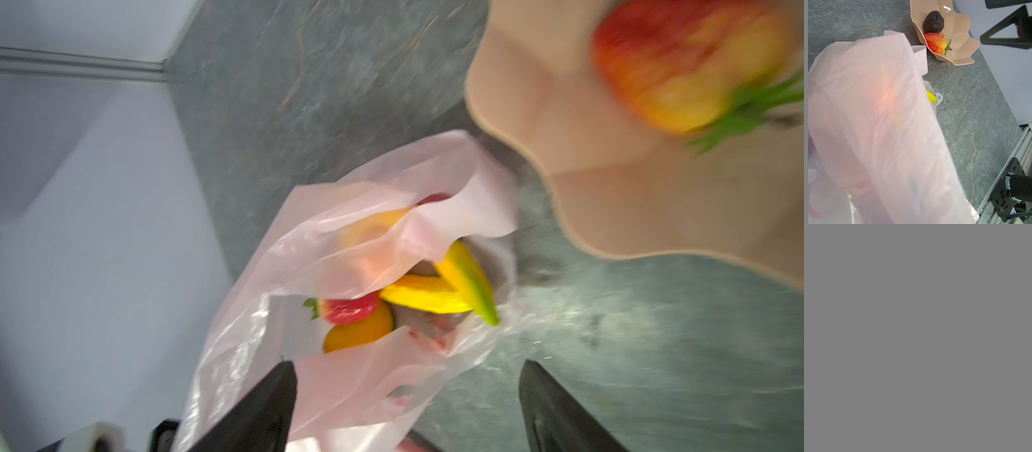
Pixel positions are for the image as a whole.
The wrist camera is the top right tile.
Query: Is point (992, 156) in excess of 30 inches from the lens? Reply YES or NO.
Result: NO
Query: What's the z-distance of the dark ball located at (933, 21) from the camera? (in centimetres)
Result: About 37 centimetres from the camera.
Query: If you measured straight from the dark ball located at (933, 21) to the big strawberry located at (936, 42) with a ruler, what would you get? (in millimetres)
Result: Looks like 66 millimetres.
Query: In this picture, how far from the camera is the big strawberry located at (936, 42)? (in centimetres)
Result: I'd say 36 centimetres.
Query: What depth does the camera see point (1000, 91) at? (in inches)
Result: Roughly 23 inches from the viewpoint.
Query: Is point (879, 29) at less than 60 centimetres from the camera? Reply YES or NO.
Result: YES
